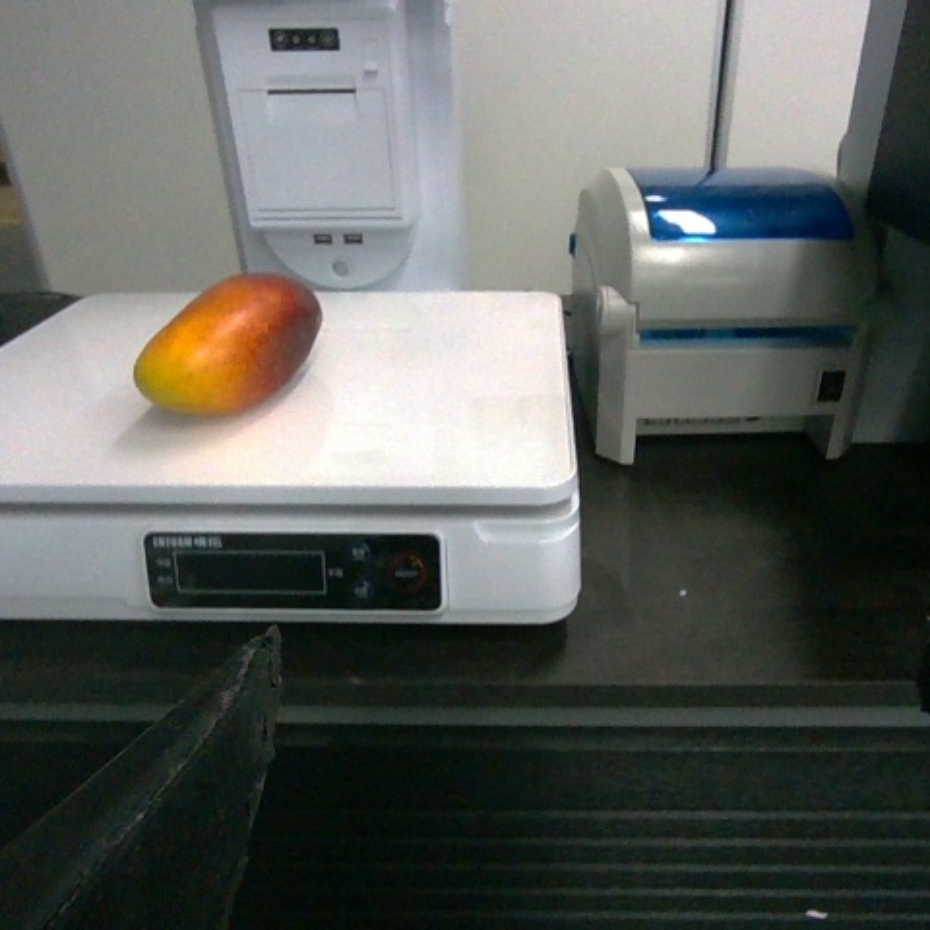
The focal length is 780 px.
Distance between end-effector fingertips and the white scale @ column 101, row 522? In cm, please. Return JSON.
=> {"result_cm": 31.0}
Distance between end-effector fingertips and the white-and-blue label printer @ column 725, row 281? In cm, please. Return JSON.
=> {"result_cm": 40.8}
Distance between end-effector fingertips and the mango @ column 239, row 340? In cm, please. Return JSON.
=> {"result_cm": 31.7}
